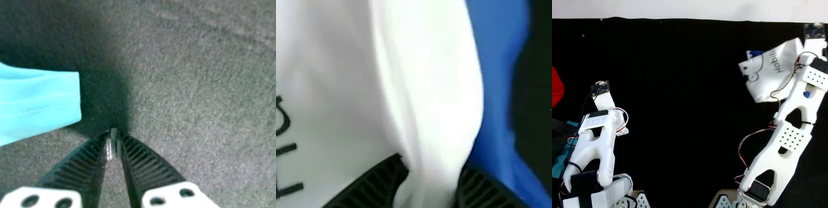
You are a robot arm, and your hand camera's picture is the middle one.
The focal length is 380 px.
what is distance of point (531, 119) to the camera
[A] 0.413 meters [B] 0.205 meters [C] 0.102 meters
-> [B] 0.205 meters
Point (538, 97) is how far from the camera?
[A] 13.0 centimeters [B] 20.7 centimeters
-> [B] 20.7 centimeters
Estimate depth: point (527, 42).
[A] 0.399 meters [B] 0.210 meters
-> [B] 0.210 meters
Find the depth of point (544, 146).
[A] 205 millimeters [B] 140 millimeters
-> [A] 205 millimeters
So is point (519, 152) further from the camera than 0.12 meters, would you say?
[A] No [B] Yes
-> [B] Yes
